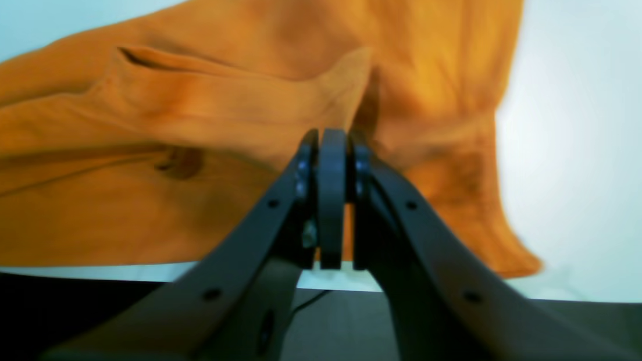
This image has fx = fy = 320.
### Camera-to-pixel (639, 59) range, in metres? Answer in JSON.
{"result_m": 0.141}

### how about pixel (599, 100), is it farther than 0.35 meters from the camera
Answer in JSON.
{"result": false}

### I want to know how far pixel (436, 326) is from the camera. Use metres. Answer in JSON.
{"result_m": 0.059}

